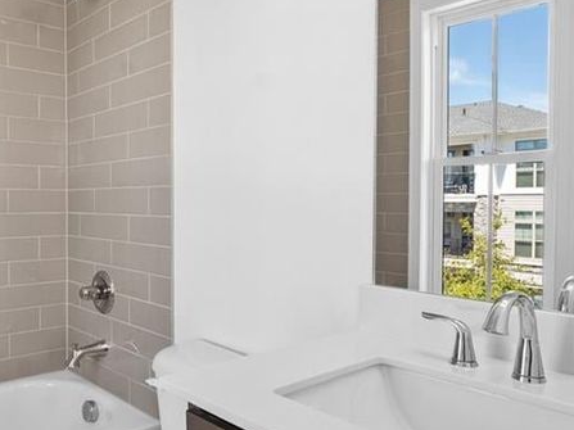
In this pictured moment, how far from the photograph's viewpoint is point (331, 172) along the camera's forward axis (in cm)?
142

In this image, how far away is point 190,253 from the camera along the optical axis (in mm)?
1809

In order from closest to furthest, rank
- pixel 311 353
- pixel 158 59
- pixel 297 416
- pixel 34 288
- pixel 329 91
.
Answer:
pixel 297 416 < pixel 311 353 < pixel 329 91 < pixel 158 59 < pixel 34 288

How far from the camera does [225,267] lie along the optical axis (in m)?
1.70

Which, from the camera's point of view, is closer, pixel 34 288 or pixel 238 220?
pixel 238 220

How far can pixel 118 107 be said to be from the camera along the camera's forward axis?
6.78 feet

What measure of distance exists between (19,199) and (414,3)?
167cm

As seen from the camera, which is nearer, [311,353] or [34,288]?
[311,353]

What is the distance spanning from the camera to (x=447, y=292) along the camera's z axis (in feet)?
4.08

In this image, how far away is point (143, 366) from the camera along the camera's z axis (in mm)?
1967

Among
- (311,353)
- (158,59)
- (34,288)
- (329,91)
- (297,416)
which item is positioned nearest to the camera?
(297,416)

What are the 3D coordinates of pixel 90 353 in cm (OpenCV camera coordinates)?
(-75, 53, 209)

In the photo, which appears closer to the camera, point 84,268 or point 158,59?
point 158,59

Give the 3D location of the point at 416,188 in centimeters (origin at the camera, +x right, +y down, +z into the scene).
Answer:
(27, -6, 130)

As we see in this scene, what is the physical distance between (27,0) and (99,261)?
3.66 feet

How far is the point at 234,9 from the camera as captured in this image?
1.64 m

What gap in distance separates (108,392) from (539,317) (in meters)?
1.57

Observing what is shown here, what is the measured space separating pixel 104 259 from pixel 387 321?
124cm

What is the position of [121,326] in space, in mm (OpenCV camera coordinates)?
(-618, 417, 2060)

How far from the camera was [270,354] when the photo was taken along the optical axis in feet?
3.52

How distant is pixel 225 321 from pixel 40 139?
3.90ft

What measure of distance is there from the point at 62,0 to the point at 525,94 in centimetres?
197

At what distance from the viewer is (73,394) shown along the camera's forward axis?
214cm
